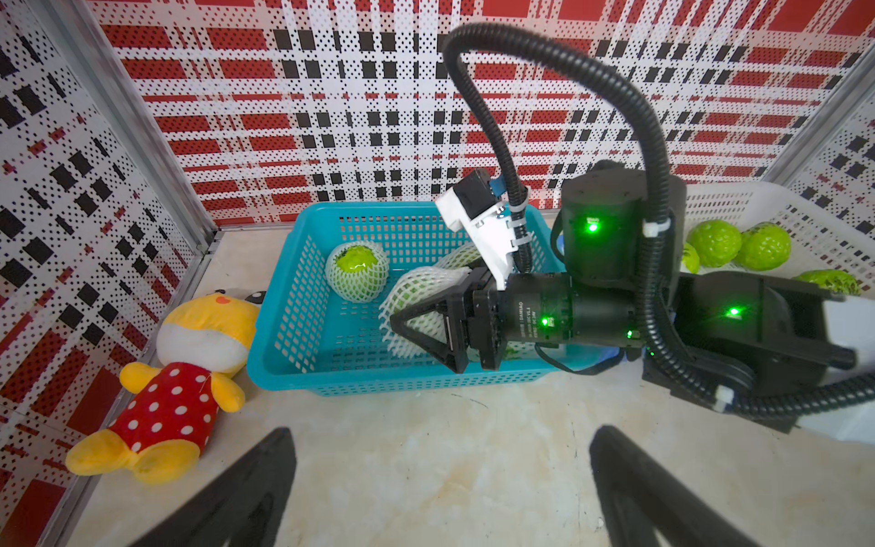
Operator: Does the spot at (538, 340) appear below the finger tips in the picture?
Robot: No.
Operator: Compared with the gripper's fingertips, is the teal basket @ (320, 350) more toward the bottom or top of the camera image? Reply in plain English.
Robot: The teal basket @ (320, 350) is closer to the top edge than the gripper's fingertips.
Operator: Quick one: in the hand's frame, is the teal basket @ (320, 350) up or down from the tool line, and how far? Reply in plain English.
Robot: For the arm to point straight at the teal basket @ (320, 350), its up/down shift in the end effector's frame is 0.179 m down.
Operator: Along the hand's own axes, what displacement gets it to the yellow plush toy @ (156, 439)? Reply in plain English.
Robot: You'd move 0.262 m left, 0.168 m down and 0.123 m forward.
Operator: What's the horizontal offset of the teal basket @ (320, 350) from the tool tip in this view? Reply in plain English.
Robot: About 0.158 m left, I think.
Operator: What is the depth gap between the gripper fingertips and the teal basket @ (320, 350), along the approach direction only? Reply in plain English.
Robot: Around 0.249 m to go.
